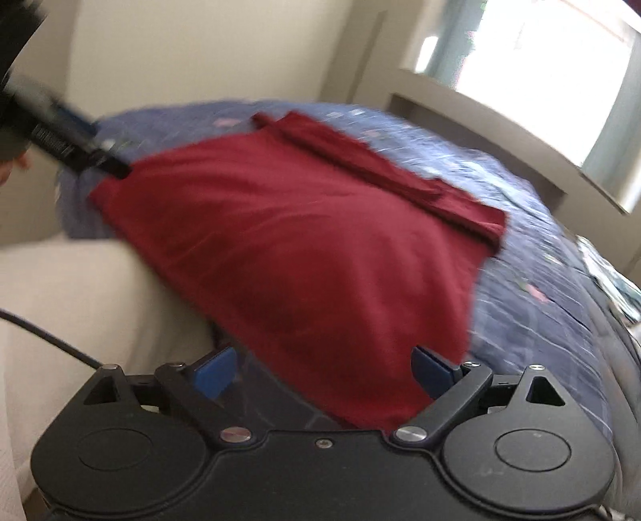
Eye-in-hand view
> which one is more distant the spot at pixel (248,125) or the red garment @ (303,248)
The spot at pixel (248,125) lies farther out.
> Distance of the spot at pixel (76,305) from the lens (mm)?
Its depth is about 164 millimeters.
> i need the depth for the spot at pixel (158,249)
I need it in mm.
It's roughly 232 millimeters from the lens.
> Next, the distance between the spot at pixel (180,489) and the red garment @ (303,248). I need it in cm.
That's roughly 22 centimeters.
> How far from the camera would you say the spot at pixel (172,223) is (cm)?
Its depth is about 25 centimeters.
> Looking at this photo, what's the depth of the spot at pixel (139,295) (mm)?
I'd say 209 millimeters.
